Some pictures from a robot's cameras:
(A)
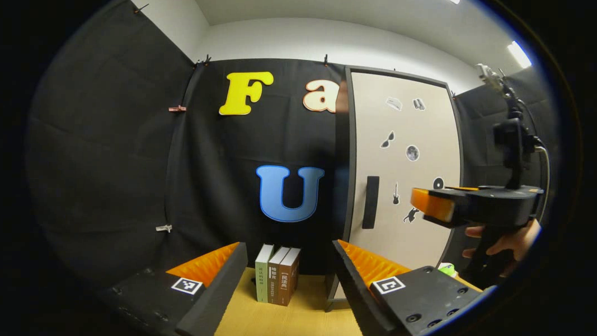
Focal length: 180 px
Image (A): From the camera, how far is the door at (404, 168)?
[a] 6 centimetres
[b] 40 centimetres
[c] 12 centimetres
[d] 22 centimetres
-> b
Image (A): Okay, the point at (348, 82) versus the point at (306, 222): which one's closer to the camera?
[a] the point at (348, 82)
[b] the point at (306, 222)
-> a
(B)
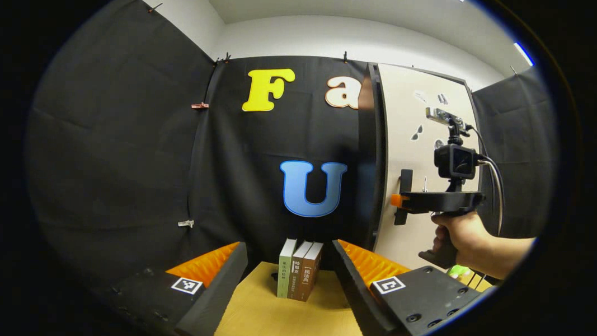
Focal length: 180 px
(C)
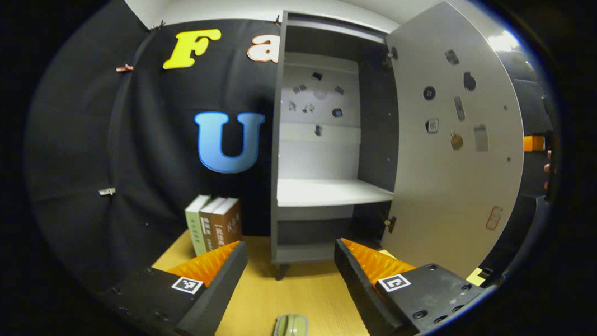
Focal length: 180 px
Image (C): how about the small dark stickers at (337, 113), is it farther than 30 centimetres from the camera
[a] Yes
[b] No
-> a
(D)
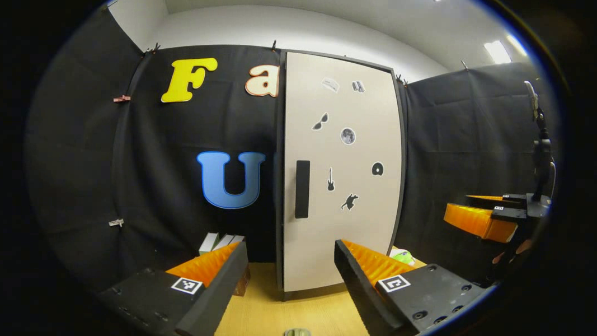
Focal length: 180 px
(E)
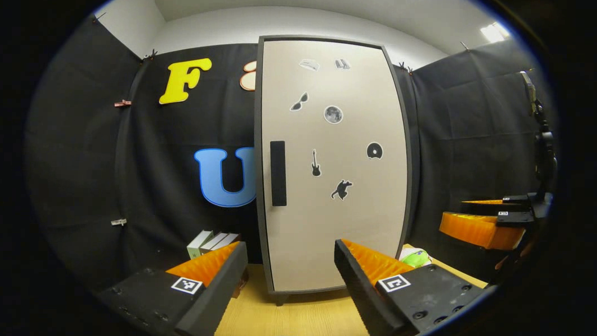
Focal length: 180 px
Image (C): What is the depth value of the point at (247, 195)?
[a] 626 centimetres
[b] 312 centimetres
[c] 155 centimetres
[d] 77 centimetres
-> d
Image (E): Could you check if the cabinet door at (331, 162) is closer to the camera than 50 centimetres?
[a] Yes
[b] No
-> a
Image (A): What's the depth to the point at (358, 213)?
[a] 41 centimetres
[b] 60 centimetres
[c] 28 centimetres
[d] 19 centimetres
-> a
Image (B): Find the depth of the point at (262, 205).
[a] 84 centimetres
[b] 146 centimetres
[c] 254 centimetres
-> a
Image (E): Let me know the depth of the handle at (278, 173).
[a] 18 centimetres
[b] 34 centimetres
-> b
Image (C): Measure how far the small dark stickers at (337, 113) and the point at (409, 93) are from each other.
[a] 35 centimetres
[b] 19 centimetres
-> a
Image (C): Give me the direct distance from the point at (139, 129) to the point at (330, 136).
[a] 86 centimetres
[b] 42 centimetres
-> a
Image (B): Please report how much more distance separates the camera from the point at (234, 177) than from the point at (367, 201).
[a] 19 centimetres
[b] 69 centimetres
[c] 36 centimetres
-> c
